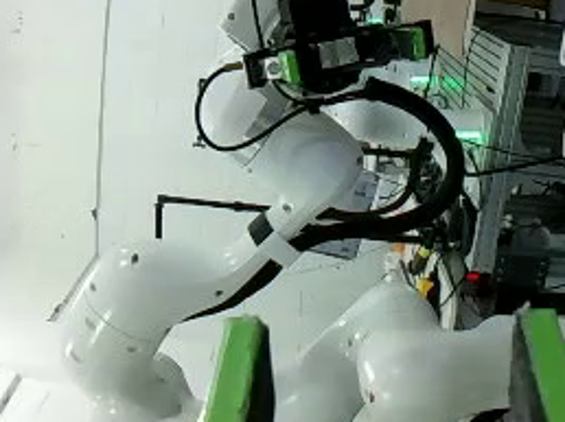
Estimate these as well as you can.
**Question:** how far between pixel (496, 123) and pixel (104, 348)
(Unit: feet) No need to be exact.
**Answer:** 4 ft.

